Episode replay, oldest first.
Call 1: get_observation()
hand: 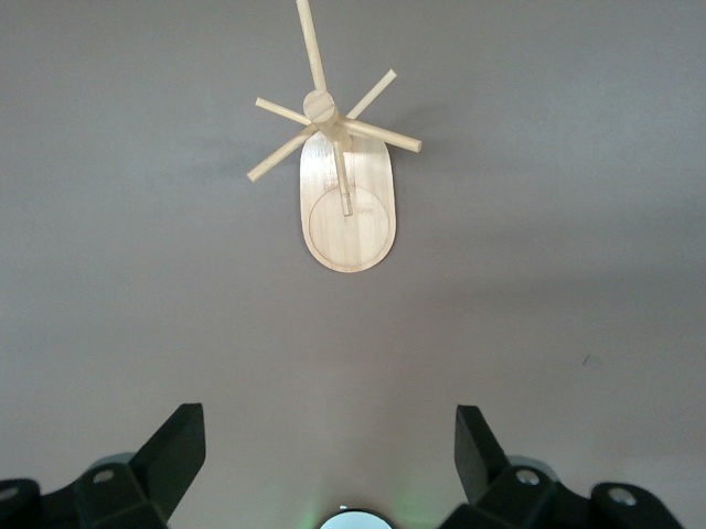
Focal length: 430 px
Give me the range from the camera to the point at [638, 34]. around 57.7 cm
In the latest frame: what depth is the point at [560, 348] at around 66.2 cm
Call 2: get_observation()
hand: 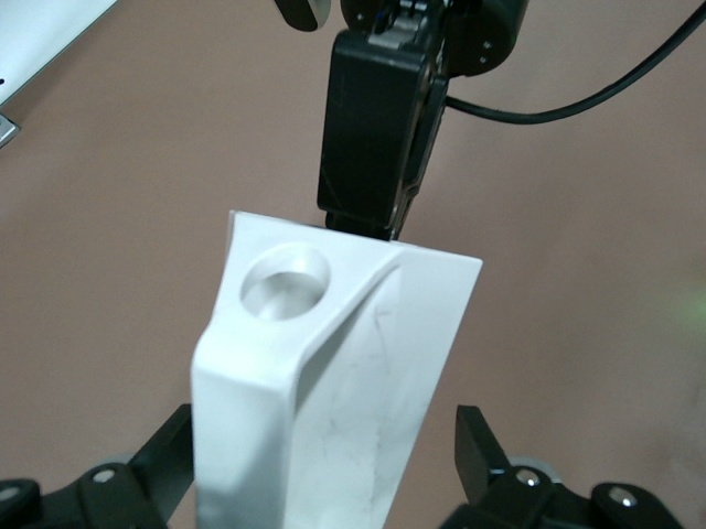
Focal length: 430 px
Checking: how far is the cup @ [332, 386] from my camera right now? around 14.5 cm
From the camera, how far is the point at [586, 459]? around 54.5 cm
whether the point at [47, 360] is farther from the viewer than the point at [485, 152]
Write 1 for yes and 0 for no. 0
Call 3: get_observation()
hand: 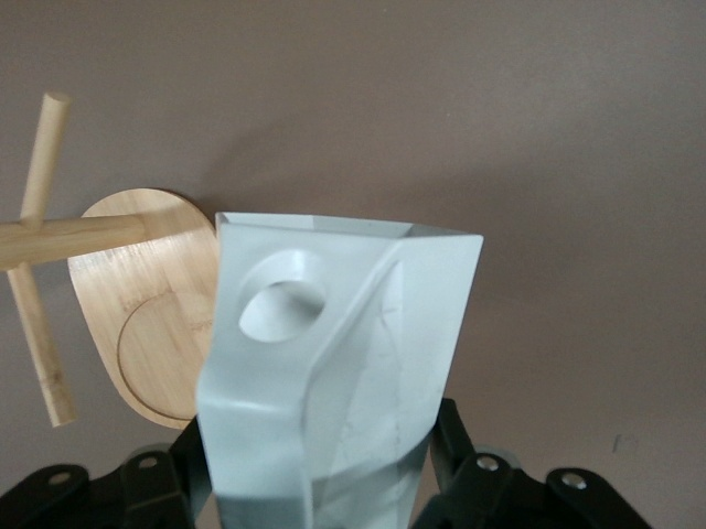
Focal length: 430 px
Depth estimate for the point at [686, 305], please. around 40.5 cm
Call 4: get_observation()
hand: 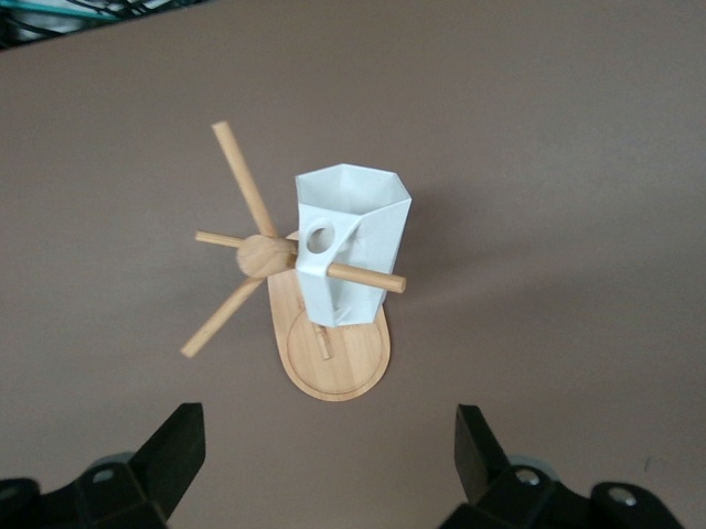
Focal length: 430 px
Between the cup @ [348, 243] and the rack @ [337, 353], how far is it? around 28.5 cm
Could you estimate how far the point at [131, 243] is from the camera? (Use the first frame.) around 65.5 cm
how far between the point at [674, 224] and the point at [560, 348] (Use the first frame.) around 24.5 cm
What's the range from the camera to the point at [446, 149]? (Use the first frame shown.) around 61.3 cm
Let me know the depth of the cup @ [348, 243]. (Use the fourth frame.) around 27.4 cm
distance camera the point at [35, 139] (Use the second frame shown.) around 52.4 cm
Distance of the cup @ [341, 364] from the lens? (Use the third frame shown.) around 10.7 cm
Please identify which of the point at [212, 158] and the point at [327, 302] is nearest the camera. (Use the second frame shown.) the point at [327, 302]
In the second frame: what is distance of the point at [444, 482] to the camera around 51.5 cm
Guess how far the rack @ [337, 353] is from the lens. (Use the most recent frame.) around 53.1 cm
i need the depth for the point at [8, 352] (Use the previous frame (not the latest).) around 37.8 cm
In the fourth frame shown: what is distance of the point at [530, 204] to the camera around 52.6 cm
